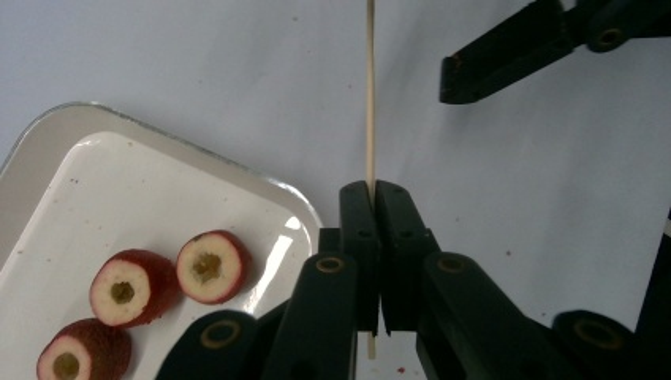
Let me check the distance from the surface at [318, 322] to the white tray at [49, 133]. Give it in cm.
17.2
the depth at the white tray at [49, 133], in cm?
15.8
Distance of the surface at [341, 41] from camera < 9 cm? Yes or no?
no
